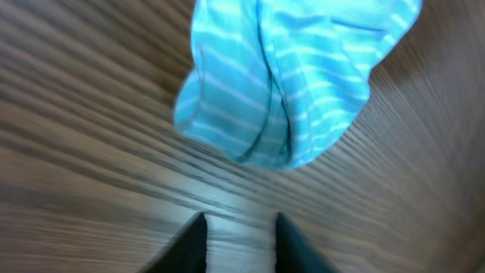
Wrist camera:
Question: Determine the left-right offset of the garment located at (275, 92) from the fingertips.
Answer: Probably 1.6 centimetres right.

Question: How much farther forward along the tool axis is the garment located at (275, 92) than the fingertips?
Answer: 4.1 centimetres forward.

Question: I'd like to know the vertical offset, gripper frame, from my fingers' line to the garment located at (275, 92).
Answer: Target offset 4.1 centimetres up.

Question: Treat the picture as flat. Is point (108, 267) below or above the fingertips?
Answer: Point (108, 267) appears below the fingertips in the picture.

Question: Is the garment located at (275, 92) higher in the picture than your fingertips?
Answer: Yes.

